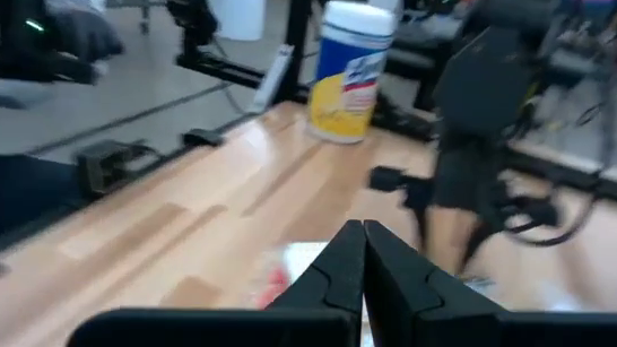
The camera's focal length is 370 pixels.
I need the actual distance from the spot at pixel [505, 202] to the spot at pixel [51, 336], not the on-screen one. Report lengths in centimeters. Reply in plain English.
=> The segment joining the spot at pixel [505, 202] and the spot at pixel [51, 336] has a length of 38.0 cm.
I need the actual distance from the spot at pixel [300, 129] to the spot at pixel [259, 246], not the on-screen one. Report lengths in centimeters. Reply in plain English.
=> The segment joining the spot at pixel [300, 129] and the spot at pixel [259, 246] has a length of 30.6 cm.
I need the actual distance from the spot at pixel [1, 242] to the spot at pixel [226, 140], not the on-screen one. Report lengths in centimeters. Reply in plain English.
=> The segment joining the spot at pixel [1, 242] and the spot at pixel [226, 140] has a length of 29.2 cm.
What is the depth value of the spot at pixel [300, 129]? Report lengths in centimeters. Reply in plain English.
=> Measured from the camera, the spot at pixel [300, 129] is 64.1 cm away.
